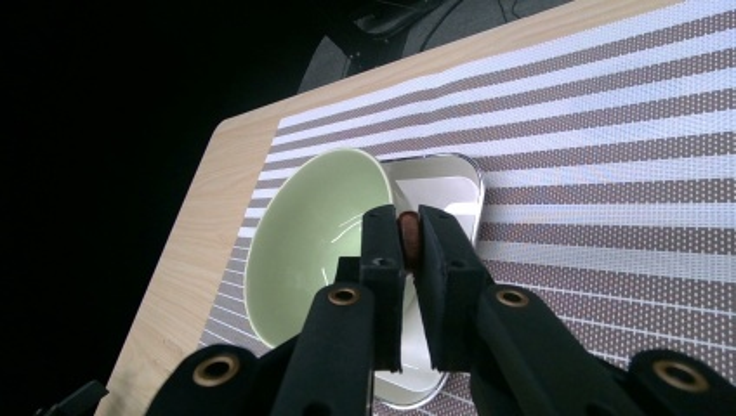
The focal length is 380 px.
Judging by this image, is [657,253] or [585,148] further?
[585,148]

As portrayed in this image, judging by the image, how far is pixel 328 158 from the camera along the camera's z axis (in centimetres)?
24.0

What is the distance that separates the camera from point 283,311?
24.2 cm

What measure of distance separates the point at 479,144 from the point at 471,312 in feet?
0.632

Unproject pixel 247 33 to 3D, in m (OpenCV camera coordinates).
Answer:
(-0.426, -0.617, 1.331)

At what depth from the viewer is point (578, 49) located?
8.97 inches

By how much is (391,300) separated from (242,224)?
0.377m

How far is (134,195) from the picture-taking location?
1.054 m

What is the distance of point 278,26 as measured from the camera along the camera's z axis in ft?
4.686

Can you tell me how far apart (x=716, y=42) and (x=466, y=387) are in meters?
0.209

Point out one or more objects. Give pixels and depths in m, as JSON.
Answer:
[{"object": "pale green bowl", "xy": [304, 234], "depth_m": 0.270}, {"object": "brown wooden spoon", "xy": [408, 236], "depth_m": 0.103}, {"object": "white square plate", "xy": [446, 184], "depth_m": 0.251}]

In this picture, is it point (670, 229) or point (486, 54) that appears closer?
point (670, 229)

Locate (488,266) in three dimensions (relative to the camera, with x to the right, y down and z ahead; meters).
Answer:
(0.069, 0.033, 0.214)

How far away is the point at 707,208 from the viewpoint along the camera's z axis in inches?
6.26

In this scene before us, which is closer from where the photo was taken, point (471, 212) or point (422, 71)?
point (471, 212)

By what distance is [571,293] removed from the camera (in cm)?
18.1

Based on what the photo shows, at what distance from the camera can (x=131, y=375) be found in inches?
18.40

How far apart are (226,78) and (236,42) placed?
0.472 ft
